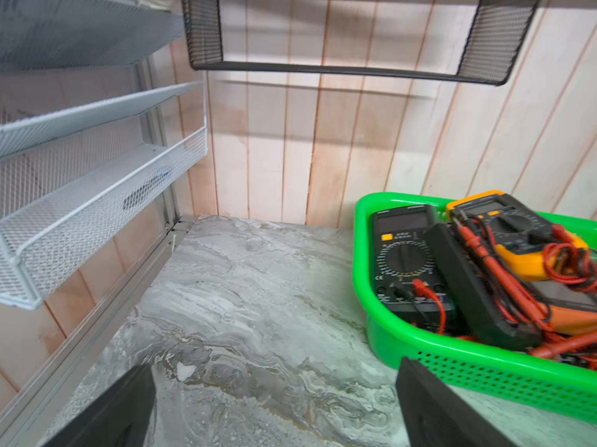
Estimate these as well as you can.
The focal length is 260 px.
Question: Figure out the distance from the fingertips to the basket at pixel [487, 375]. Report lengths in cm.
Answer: Around 25.0 cm.

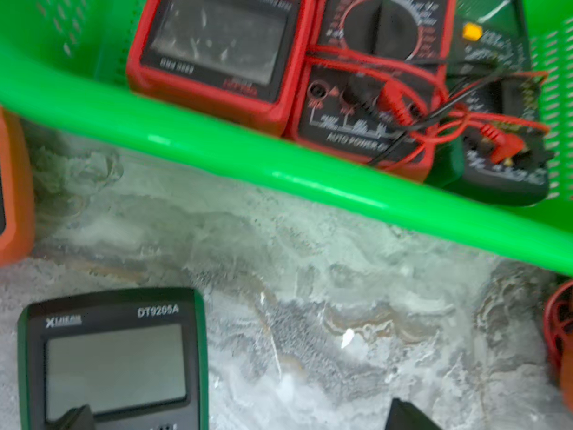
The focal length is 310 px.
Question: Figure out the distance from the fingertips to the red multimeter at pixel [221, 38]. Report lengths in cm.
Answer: Around 14.7 cm.

